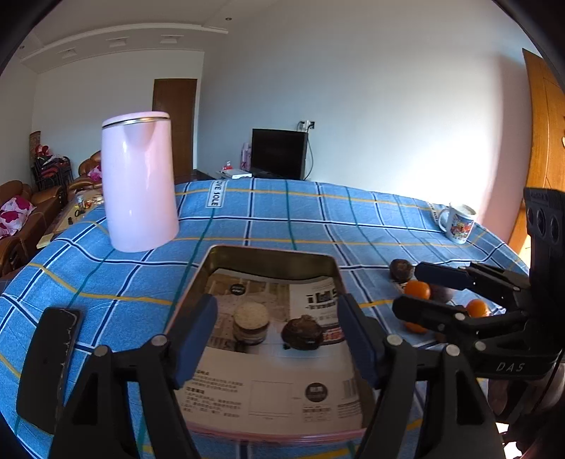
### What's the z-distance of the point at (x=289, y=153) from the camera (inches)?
The point at (x=289, y=153) sits 67.6 in from the camera.

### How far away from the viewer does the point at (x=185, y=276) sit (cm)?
The point at (x=185, y=276) is at a depth of 25.9 cm.

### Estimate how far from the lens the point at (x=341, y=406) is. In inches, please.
From the lens, the point at (x=341, y=406) is about 5.1 in away.

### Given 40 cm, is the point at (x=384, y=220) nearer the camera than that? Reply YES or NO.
NO

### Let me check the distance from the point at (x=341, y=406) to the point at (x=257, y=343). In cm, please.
The 3D distance between the point at (x=341, y=406) and the point at (x=257, y=343) comes to 9.6 cm.

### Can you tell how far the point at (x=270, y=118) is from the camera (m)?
The z-distance from the camera to the point at (x=270, y=118) is 2.039 m.

